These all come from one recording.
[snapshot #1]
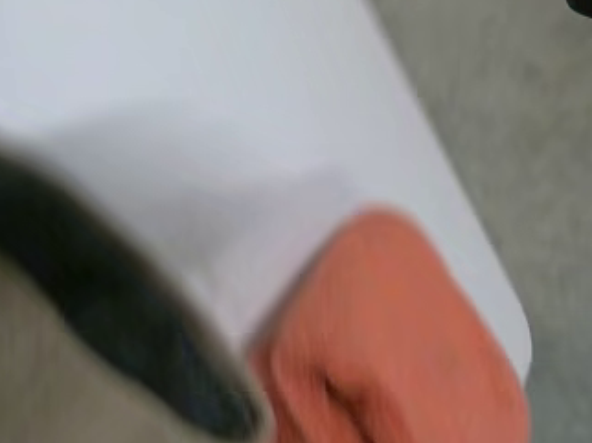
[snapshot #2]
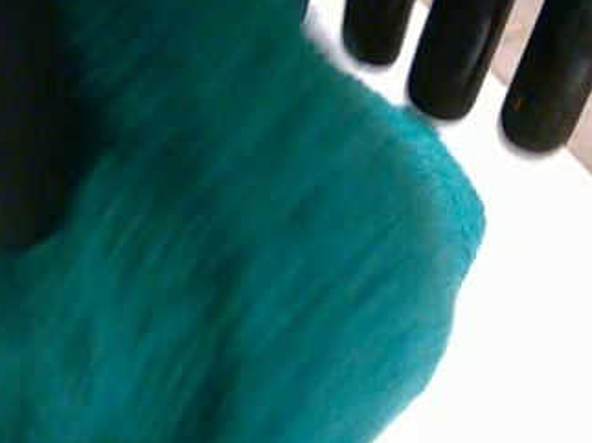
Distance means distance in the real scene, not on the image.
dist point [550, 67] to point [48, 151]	0.100 m
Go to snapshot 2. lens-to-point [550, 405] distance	0.263 m
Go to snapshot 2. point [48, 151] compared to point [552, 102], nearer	point [48, 151]
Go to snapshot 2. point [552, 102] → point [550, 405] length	0.154 m
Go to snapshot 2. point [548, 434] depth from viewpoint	0.247 m
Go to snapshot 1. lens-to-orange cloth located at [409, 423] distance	0.304 m
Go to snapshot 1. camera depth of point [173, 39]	0.411 m
